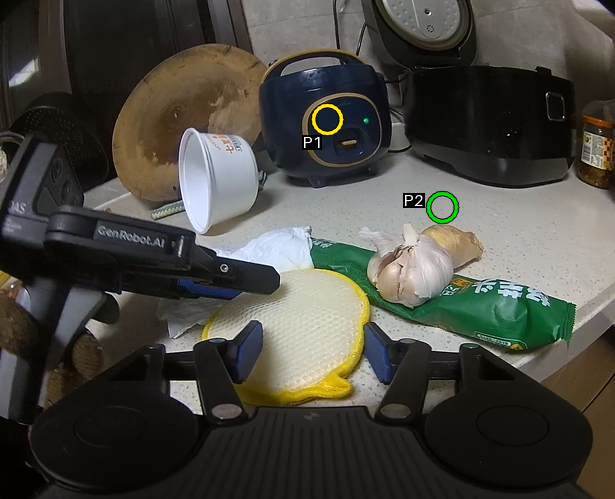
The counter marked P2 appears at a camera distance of 266 millimetres.
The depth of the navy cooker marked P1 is 345 millimetres.
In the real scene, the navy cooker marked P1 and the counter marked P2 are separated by 192 millimetres, point to point.
